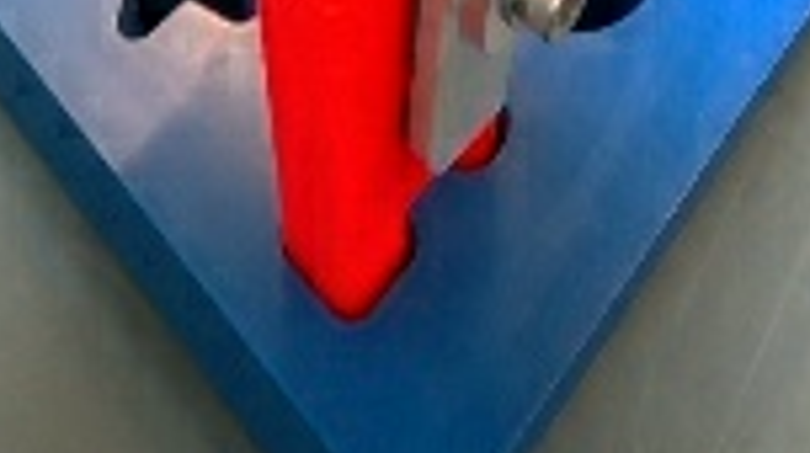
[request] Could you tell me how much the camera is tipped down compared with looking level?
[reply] 59°
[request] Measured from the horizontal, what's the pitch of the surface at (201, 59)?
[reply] 0°
